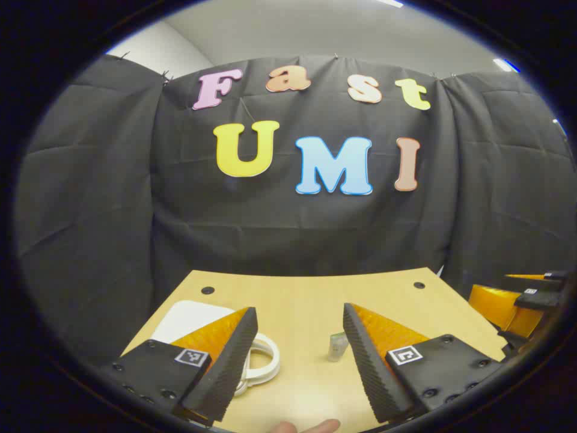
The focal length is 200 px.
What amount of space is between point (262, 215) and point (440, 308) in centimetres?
99.9

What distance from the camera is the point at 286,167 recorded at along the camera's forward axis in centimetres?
103.9

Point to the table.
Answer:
(305, 294)

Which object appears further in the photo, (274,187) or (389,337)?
(274,187)

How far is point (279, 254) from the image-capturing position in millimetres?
1110

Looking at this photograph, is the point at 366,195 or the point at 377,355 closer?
the point at 377,355

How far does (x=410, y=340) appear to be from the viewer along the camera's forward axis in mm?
73

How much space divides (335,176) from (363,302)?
732mm

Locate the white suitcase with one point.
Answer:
(188,319)

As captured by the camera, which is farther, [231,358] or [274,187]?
[274,187]

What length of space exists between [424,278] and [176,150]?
63.72 inches

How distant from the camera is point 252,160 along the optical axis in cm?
104.7

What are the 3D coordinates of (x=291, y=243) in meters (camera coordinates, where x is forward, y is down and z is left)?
(1.097, 0.179, -0.018)

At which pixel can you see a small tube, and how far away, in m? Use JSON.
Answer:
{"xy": [338, 346], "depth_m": 0.339}

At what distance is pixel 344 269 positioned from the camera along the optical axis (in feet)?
3.512

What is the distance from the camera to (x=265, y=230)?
110.0cm

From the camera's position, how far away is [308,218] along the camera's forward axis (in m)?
1.066

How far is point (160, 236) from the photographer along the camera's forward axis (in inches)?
46.42

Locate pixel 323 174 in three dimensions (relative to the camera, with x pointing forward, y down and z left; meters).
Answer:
(1.015, -0.260, -0.187)

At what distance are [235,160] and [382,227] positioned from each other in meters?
0.954
